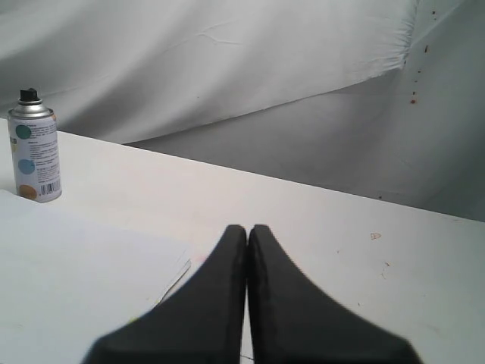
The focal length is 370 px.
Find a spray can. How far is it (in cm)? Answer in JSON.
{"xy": [33, 148], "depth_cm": 55.9}
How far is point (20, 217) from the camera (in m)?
0.538
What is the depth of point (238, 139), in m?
1.003
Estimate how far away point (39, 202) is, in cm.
58.8
